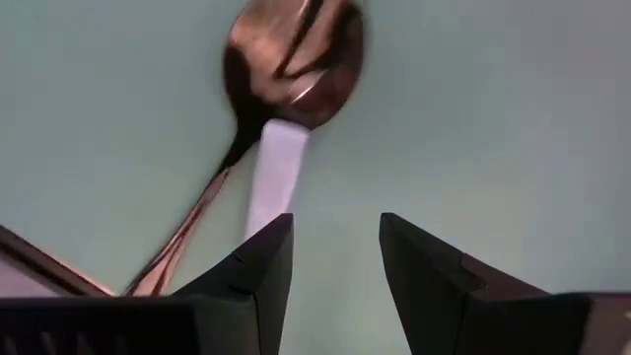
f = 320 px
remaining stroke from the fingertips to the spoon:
13 millimetres.
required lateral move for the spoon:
Left.
